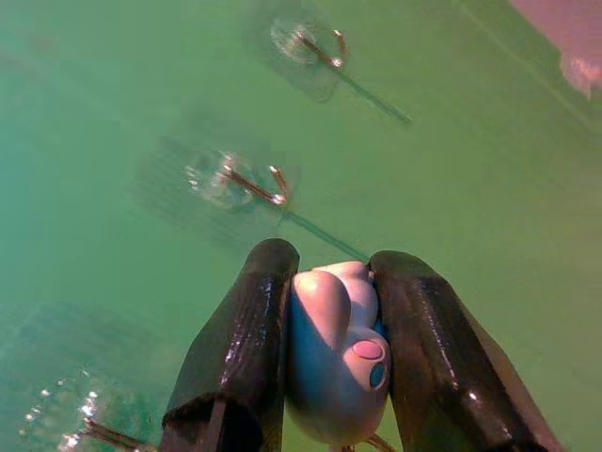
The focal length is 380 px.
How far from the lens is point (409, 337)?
69 millimetres

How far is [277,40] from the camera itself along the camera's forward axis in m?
0.192

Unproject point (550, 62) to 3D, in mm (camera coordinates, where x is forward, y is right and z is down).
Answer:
(354, 229, -151)

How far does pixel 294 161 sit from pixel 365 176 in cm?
3.9

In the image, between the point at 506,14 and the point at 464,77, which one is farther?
the point at 506,14

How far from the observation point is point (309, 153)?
0.583 ft

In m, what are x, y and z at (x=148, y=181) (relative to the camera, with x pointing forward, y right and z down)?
(0.138, -0.056, -0.016)

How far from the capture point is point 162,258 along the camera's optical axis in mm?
132

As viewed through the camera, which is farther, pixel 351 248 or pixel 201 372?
pixel 351 248

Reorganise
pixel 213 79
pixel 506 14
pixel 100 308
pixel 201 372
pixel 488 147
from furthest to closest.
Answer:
1. pixel 506 14
2. pixel 488 147
3. pixel 213 79
4. pixel 100 308
5. pixel 201 372

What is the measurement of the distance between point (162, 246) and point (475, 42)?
285mm

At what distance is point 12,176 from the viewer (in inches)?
4.66

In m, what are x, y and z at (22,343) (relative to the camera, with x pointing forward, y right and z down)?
(0.108, -0.080, 0.033)

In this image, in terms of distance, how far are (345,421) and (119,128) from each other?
124mm

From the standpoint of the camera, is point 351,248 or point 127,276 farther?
point 351,248

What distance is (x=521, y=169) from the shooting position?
26.5 cm

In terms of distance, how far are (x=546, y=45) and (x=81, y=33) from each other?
394mm

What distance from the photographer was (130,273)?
12.5cm

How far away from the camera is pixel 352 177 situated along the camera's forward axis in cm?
18.5

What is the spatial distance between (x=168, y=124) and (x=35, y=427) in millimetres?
106

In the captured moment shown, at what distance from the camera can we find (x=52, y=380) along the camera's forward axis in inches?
4.26

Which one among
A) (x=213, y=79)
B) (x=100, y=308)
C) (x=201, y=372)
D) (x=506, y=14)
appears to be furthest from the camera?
(x=506, y=14)

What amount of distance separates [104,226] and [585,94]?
0.435 meters
